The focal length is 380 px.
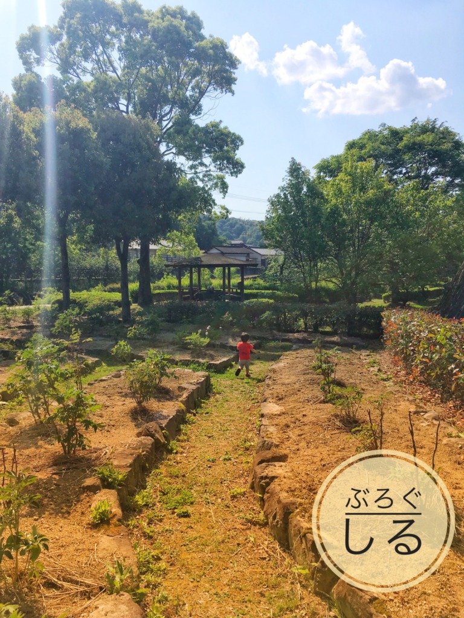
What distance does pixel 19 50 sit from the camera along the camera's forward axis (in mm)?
17609

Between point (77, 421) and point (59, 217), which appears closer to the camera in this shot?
point (77, 421)

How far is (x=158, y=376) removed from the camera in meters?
5.86

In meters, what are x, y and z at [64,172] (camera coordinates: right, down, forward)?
(-5.63, -4.57, 12.71)

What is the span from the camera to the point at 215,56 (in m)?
18.2

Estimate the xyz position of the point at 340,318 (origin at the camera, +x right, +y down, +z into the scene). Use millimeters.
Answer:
(3538, 306, 12359)

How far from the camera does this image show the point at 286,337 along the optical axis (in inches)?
468

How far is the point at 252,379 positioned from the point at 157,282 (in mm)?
22191

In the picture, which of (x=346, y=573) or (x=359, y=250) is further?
(x=359, y=250)

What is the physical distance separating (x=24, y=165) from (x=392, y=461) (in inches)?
525

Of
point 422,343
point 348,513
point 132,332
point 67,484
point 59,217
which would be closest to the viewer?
point 348,513

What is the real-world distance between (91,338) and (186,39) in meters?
14.6

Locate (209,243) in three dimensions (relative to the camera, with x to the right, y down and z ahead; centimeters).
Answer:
(-292, -869, 5025)

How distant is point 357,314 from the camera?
490 inches

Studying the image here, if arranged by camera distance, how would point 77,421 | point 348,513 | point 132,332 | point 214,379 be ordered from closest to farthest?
1. point 348,513
2. point 77,421
3. point 214,379
4. point 132,332

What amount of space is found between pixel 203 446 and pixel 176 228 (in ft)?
49.0

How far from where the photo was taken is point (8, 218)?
1883 centimetres

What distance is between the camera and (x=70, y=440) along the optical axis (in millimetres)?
3727

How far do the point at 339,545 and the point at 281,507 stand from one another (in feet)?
1.98

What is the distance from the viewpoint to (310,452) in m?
3.70

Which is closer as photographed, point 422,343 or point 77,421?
point 77,421

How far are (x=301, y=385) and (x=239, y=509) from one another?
2.85m

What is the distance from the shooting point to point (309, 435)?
13.5 ft
